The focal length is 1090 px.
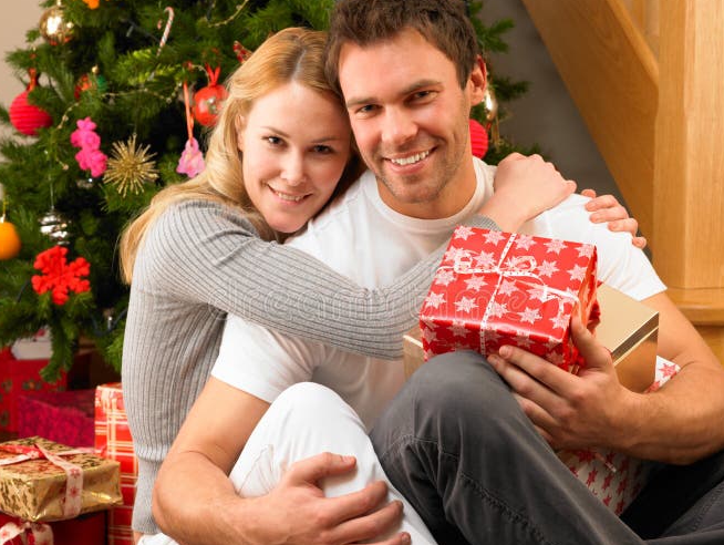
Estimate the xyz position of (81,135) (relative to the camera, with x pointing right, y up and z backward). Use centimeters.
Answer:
(-58, 28, -226)

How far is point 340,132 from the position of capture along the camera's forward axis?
1576 millimetres

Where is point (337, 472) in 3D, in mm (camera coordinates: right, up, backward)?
(-28, -223, -1214)

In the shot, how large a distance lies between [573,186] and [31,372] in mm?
1806

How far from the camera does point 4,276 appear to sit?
2.39m

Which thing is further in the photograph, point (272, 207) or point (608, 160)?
point (608, 160)

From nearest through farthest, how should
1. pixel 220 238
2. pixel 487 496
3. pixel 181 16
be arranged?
1. pixel 487 496
2. pixel 220 238
3. pixel 181 16

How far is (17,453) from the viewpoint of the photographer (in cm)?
203

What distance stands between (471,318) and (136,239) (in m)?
0.75

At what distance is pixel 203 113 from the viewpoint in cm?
210

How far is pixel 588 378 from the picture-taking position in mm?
1215

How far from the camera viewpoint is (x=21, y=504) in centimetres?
190

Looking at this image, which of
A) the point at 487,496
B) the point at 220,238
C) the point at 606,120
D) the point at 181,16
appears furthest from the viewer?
the point at 606,120

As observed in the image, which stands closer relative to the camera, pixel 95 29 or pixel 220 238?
pixel 220 238

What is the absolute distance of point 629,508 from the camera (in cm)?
143

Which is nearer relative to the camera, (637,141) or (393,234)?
(393,234)

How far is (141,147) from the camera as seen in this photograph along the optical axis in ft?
7.42

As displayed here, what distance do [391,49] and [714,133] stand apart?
934mm

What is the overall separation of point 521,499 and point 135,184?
1314 mm

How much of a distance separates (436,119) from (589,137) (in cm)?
191

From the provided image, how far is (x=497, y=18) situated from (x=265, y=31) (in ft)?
4.19

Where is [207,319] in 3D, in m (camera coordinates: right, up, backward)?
(-0.22, -0.07, -1.56)

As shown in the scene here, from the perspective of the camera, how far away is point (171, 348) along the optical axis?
1.55 meters
